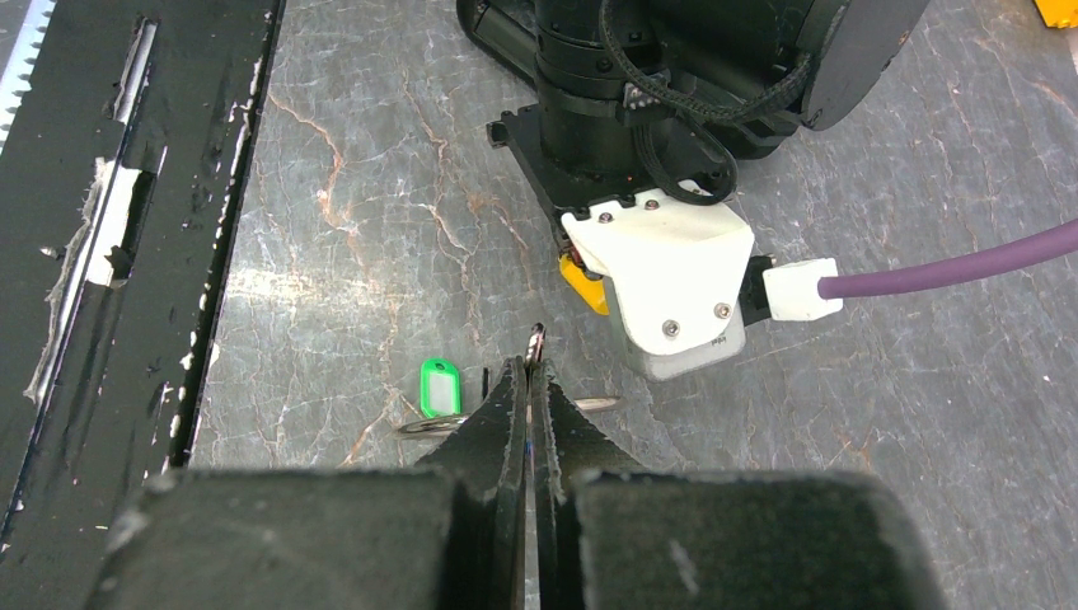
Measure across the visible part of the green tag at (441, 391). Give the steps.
True span ≈ 3.1 cm
Edges: (441, 360), (441, 416)
Apparent span = 416 − 360 = 56 px
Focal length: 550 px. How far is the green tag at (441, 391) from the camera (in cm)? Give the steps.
Distance from the camera = focal length × true span ÷ apparent span = 550 × 3.1 ÷ 56 = 30.4 cm
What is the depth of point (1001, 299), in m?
0.425
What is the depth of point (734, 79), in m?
0.155
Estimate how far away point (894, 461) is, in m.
0.365
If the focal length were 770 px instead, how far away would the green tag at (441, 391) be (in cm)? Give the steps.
Distance from the camera = focal length × true span ÷ apparent span = 770 × 3.1 ÷ 56 = 42.6 cm
